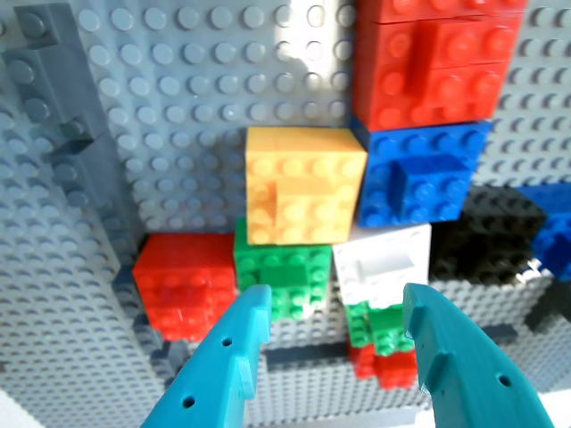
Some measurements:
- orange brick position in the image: [303, 186]
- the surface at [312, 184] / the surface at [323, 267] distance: 32 mm
